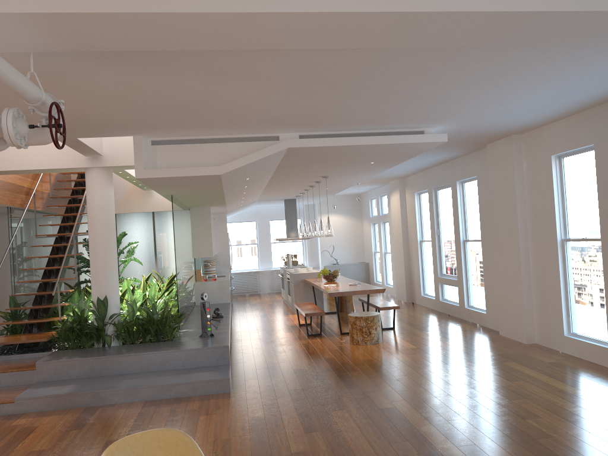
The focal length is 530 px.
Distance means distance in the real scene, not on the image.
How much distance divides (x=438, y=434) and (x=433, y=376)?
1.64 metres

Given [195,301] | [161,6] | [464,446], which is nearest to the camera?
[161,6]

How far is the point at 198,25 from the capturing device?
261cm

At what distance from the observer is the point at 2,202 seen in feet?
23.9

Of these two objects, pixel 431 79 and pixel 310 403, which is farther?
pixel 310 403

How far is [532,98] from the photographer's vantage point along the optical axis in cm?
490

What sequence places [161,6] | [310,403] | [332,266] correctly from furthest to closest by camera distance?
[332,266] → [310,403] → [161,6]

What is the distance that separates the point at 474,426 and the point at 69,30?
151 inches

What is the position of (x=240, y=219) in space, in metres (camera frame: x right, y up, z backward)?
(-1.86, 0.25, -15.45)

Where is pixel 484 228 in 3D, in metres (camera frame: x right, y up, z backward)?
(2.74, -0.01, -8.00)

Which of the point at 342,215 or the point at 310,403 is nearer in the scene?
the point at 310,403

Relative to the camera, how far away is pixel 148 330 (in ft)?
21.3

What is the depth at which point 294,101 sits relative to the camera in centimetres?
447

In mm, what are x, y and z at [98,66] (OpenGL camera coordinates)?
(-1299, 1022, -3325)

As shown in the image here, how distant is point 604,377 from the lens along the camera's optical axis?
5.15 metres

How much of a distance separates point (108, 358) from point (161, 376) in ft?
2.20

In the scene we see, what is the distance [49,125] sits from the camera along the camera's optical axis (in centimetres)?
283

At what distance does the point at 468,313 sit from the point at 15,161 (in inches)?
276

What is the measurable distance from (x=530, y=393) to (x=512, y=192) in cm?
296

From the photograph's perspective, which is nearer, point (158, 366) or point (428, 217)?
point (158, 366)

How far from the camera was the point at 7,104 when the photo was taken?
4.03 metres

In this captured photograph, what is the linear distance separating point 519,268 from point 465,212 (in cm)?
213

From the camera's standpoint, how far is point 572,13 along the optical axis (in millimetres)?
2750
